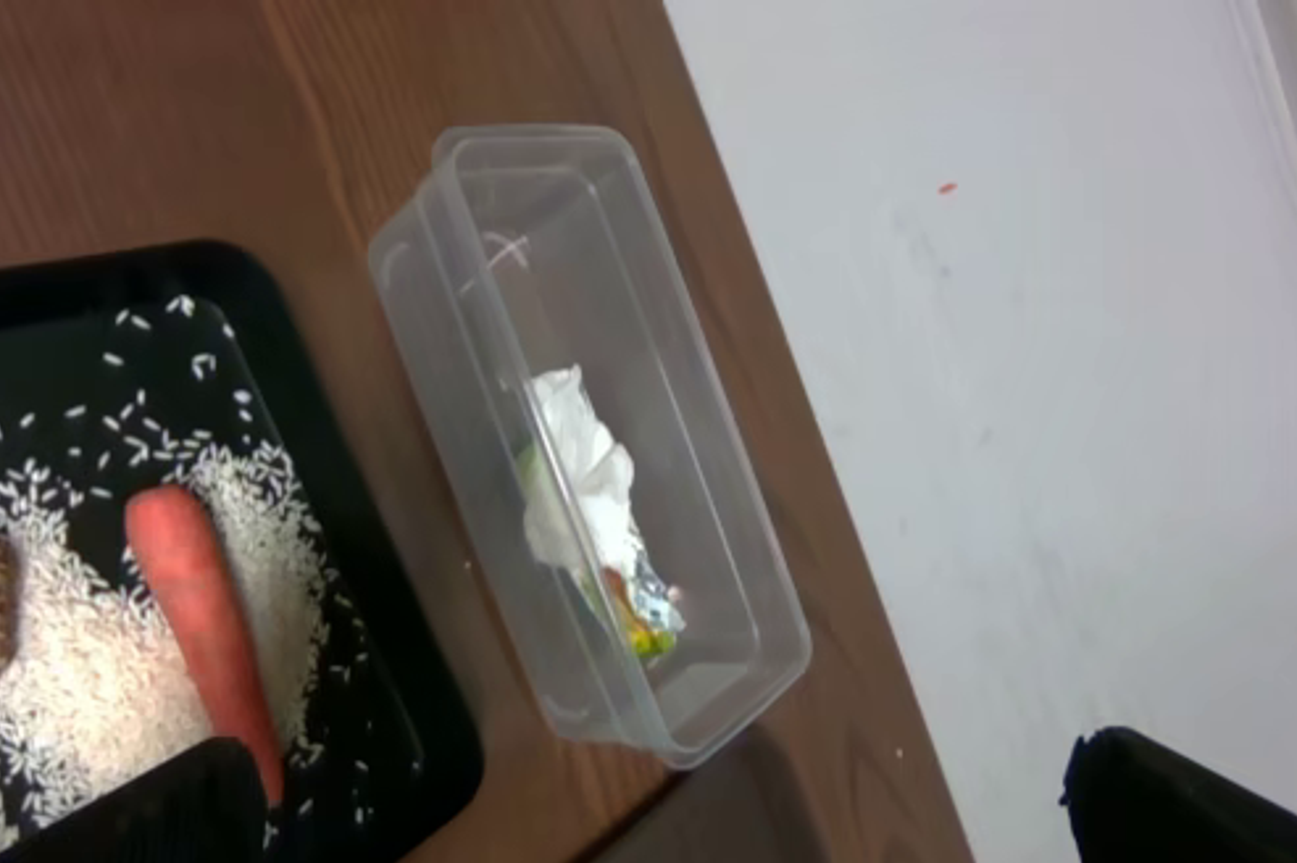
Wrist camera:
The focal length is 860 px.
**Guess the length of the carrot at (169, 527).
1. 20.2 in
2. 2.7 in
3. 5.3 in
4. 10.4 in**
3.

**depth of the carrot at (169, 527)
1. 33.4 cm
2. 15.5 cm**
1.

